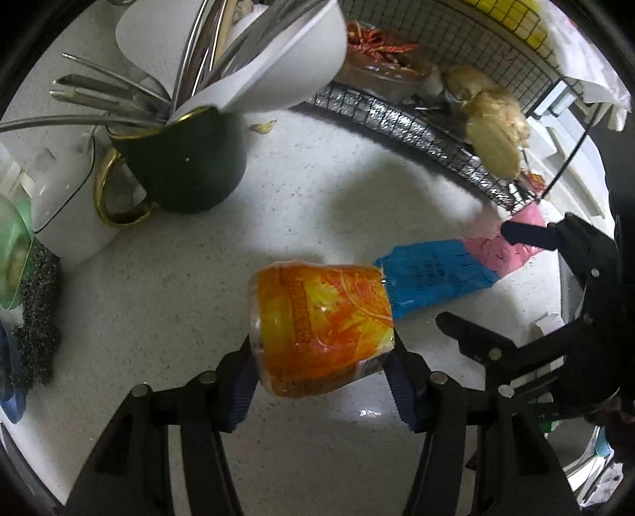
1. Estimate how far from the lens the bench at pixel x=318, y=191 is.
It's about 170 millimeters away.
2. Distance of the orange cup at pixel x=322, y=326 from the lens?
82 millimeters.
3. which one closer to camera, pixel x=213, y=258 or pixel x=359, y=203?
Pixel x=213, y=258.
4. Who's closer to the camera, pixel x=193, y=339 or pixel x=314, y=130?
Pixel x=193, y=339, I think.
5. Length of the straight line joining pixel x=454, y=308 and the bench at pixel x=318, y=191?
Estimated: 136 millimeters.
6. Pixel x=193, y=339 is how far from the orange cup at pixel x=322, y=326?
About 92 millimeters apart.
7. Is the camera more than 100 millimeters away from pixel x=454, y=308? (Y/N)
Y.
